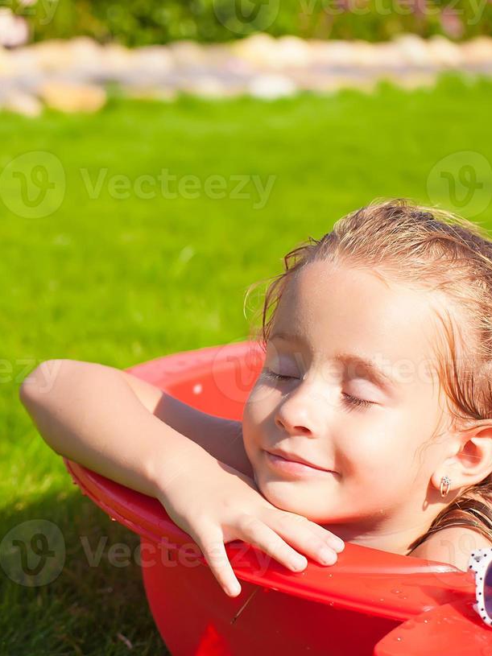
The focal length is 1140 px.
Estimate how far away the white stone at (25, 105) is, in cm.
687.5
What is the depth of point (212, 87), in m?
8.273
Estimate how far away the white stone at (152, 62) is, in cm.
903.1
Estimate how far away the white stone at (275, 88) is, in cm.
848.4
